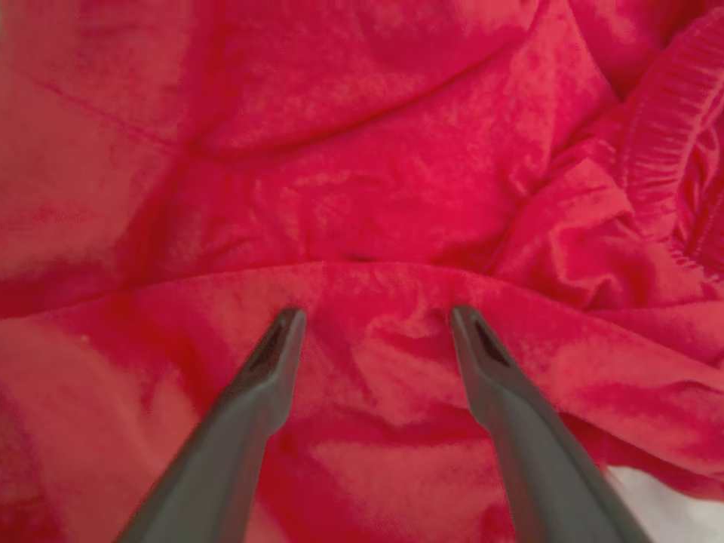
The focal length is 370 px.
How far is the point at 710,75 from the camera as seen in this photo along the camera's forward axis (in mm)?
102

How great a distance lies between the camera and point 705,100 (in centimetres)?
10.3

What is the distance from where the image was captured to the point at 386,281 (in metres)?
0.104

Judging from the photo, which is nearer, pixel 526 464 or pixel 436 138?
pixel 526 464

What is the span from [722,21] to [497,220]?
0.087 metres

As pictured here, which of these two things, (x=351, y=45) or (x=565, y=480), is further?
(x=351, y=45)

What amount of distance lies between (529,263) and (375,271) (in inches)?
1.74

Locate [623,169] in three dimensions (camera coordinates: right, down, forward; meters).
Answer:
(0.079, -0.031, 0.108)

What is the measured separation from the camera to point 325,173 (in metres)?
0.105

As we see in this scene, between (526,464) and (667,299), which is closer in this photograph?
(526,464)

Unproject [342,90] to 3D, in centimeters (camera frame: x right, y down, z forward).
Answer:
(-0.5, -5.0, 10.5)

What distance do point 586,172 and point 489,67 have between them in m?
0.041

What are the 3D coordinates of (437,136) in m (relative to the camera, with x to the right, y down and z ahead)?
(0.022, -0.039, 0.106)

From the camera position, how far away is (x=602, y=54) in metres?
0.114

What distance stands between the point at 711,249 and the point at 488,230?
0.250ft

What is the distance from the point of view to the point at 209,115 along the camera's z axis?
0.340 ft

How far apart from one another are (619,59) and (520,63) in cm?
3.6

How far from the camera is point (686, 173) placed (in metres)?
0.117

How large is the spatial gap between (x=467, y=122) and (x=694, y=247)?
0.088 meters

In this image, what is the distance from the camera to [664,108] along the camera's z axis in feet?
0.352

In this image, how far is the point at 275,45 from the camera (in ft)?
0.335
